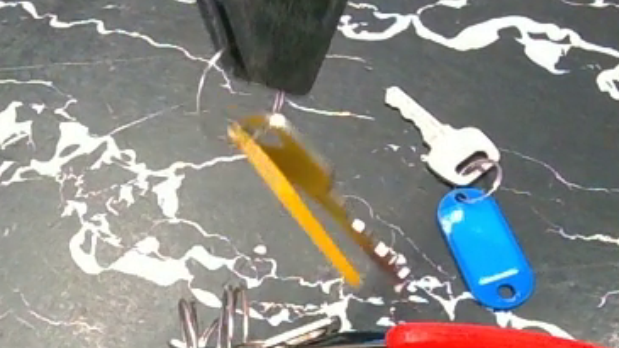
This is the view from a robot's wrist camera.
If this photo were turned upside down, which would then appear lower in it: the silver key at (463, 153) or the blue-tagged key at (477, 233)? Answer: the silver key
Suppose the image were accidentally flipped top-to-bottom. On which side of centre would the silver key at (463, 153) then be, right or left? Answer: right
If paint floods the photo upward from the bottom, does the silver key at (463, 153) stay clear of it longer than the blue-tagged key at (477, 233)? Answer: yes
